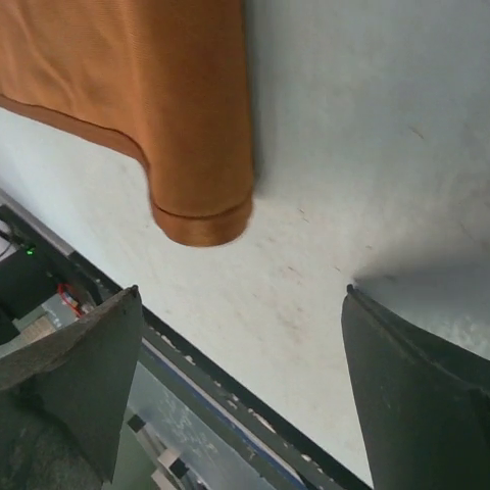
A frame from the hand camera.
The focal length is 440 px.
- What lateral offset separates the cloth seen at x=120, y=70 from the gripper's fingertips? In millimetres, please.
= left: 45
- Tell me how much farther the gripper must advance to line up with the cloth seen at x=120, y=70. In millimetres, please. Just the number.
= 72
